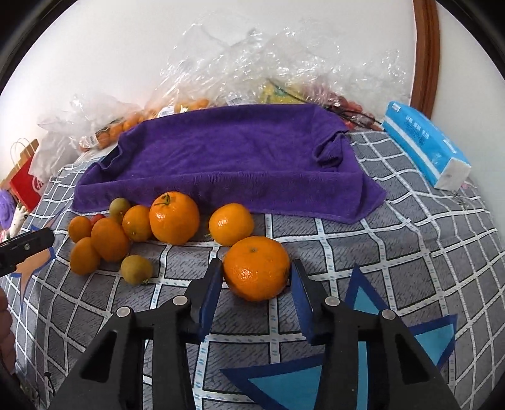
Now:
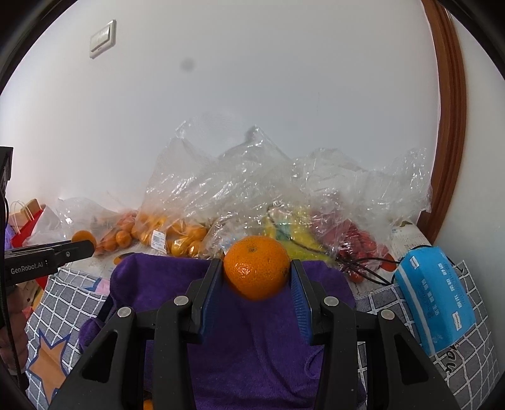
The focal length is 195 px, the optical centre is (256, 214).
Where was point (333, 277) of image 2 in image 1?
[326, 111]
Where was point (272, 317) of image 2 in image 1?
[273, 138]
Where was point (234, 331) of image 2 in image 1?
[237, 147]
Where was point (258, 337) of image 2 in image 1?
[262, 147]
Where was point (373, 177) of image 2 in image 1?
[356, 70]
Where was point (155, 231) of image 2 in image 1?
[163, 109]
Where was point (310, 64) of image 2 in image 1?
out of view
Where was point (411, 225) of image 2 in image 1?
hidden
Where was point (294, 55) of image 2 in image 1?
out of view
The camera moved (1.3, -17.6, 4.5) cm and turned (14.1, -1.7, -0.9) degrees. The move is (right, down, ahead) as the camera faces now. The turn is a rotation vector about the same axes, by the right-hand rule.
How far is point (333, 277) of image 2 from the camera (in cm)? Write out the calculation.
In image 1: (326, 111)
Lens distortion: too large to triangulate
Estimated depth ≈ 23.9 cm
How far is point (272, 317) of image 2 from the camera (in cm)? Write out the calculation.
In image 1: (273, 138)
Lens distortion: too large to triangulate
Estimated depth ≈ 23.1 cm
